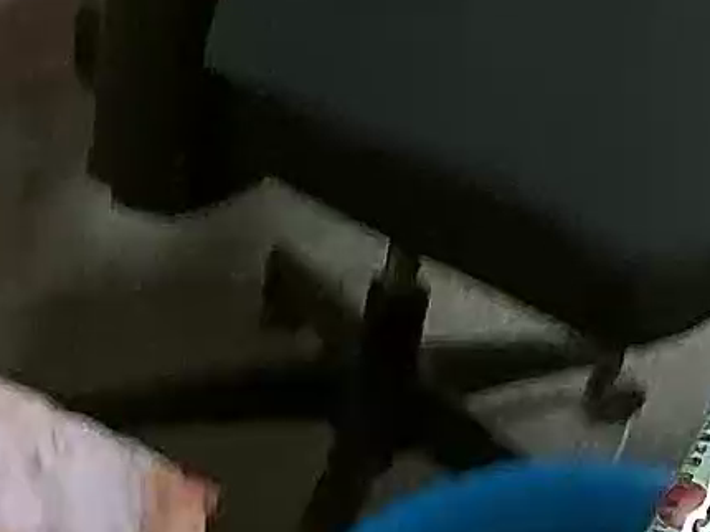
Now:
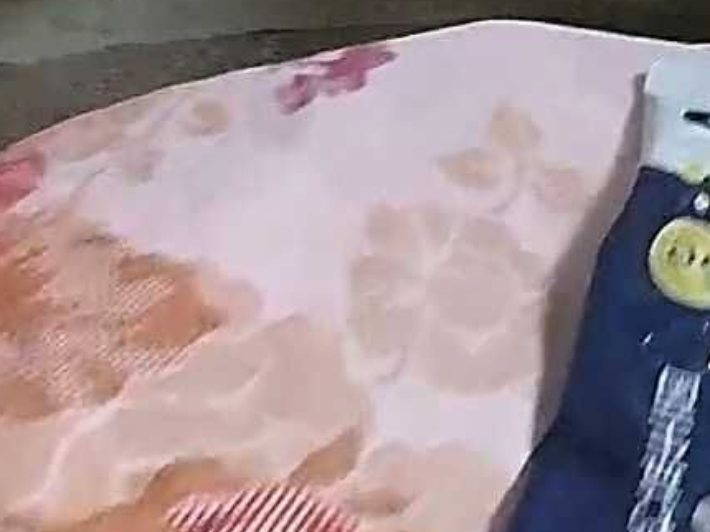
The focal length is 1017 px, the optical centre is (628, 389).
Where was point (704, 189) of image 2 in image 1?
out of view
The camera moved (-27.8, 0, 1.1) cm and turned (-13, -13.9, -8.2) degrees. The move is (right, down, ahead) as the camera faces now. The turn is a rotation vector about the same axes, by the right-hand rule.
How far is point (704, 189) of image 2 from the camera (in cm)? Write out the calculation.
In image 1: out of view, so can't triangulate
Estimated depth: about 16.3 cm
